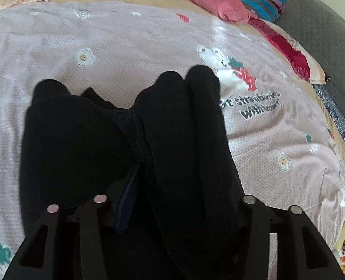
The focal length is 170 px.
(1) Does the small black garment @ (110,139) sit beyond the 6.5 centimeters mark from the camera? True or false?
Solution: True.
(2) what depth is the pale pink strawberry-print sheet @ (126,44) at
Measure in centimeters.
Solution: Approx. 24.6 centimeters.
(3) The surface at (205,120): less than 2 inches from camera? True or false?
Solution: False.
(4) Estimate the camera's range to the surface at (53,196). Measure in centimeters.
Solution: Approx. 10.4 centimeters.
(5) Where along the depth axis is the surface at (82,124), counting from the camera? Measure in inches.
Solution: Approx. 4.9 inches.
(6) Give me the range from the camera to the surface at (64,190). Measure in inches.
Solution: Approx. 4.3 inches.
